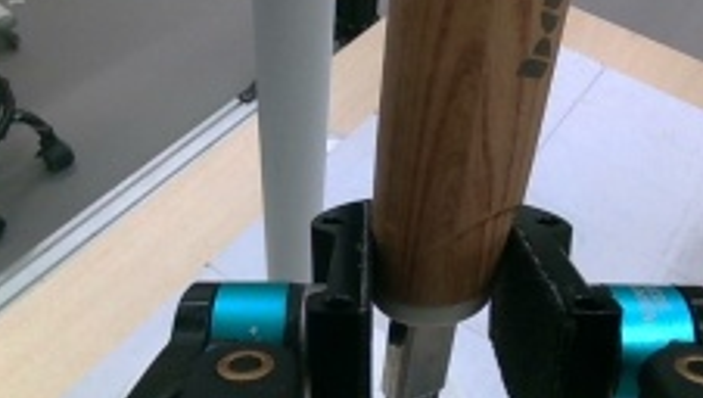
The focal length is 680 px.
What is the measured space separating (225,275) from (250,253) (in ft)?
0.081

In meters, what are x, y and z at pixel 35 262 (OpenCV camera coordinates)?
(-0.577, 0.118, 1.246)

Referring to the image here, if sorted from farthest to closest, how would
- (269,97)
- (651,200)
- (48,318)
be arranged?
1. (651,200)
2. (48,318)
3. (269,97)

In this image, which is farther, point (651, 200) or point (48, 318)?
point (651, 200)

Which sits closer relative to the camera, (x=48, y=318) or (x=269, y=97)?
(x=269, y=97)

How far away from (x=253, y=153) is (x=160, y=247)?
115 mm

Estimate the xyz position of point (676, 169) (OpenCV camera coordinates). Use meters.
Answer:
(0.269, -0.024, 0.552)

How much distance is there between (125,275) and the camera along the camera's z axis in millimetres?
467

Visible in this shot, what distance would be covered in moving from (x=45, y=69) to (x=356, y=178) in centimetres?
129.7

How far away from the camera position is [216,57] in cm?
164.0

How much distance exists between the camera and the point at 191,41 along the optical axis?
167.4cm

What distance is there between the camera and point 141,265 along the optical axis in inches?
18.58

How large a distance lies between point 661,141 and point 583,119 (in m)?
0.068

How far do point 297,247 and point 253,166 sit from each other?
0.321 metres

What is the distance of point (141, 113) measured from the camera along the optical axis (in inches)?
59.27

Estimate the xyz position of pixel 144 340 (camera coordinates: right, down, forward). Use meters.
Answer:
(-0.127, 0.088, 0.417)

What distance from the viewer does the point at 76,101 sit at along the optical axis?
1.517 m

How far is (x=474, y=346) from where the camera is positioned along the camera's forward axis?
1.417 feet

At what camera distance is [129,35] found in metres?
1.676

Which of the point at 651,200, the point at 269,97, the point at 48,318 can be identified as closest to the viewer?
the point at 269,97

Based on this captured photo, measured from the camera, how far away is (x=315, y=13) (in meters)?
0.155

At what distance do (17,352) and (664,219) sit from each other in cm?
46.8
